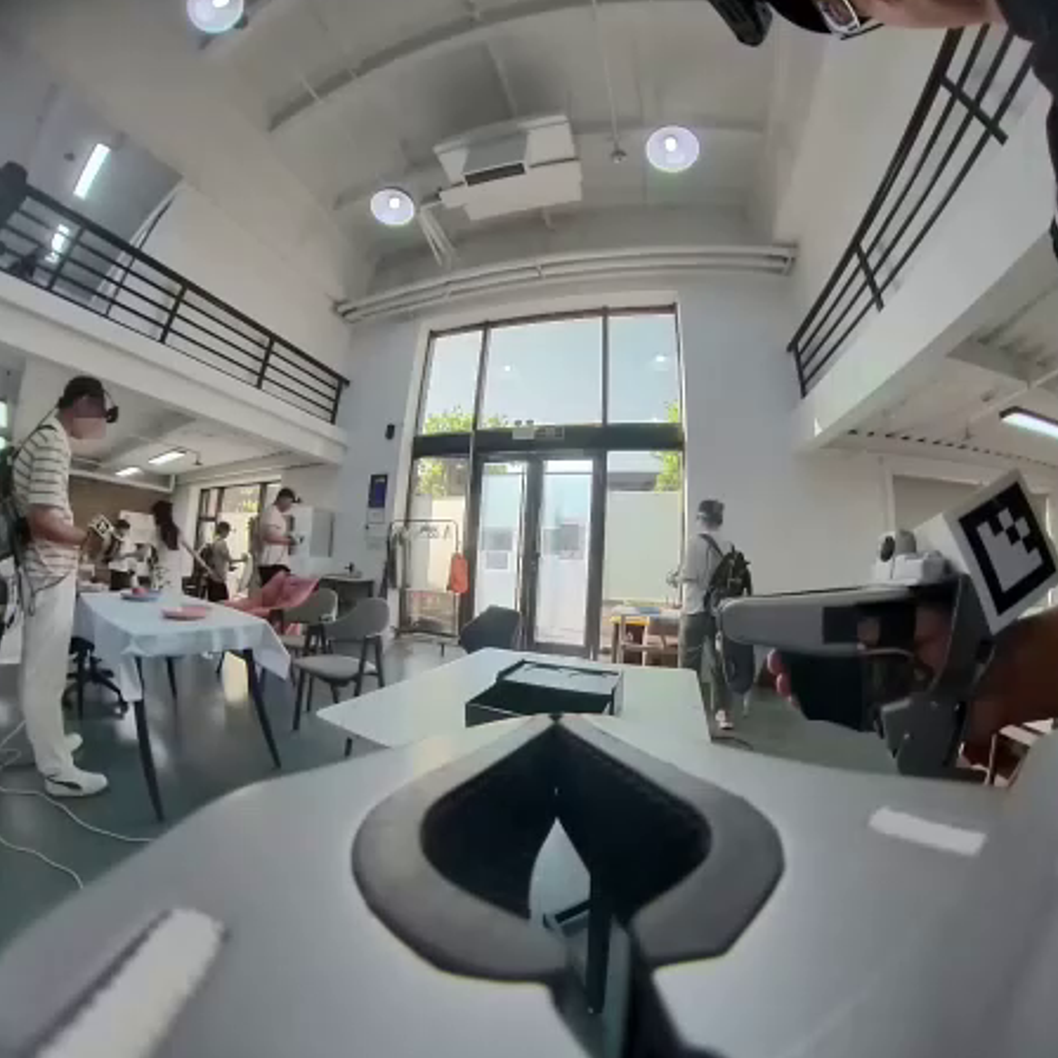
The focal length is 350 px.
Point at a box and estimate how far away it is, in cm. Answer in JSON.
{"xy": [530, 686], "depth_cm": 69.0}
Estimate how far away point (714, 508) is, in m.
2.58
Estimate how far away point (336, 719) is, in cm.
55.6
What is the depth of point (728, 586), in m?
2.44
